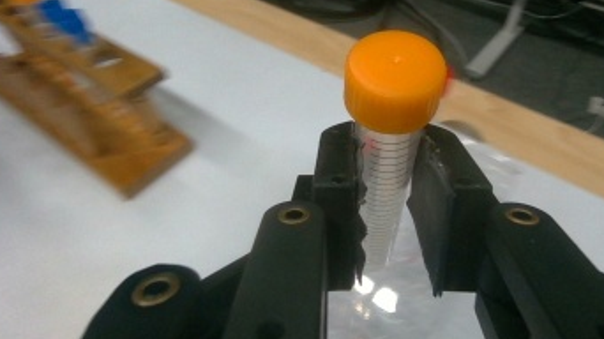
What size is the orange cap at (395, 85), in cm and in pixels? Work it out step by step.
Physical size ~ 1.8 cm
Edges: (395, 30), (395, 133)
Size in pixels = 133 - 30 = 103 px
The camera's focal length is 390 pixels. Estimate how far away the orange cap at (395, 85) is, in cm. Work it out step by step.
Distance from the camera = focal length * physical size / size in pixels = 390 * 1.8 / 103 = 6.8 cm
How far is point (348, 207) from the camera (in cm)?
7.5
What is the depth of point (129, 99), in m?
0.259
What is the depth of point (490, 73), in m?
1.452
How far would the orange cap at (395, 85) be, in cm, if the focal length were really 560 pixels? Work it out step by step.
Distance from the camera = focal length * physical size / size in pixels = 560 * 1.8 / 103 = 9.8 cm
